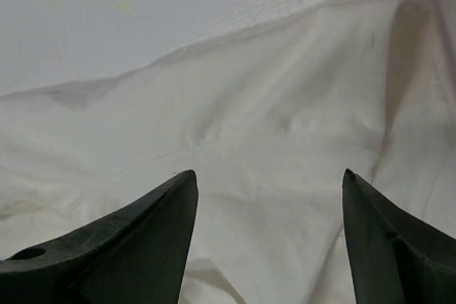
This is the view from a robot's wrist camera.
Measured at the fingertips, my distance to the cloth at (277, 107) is 7.8 centimeters.
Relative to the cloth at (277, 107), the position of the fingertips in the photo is lower.
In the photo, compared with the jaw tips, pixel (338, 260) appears lower.
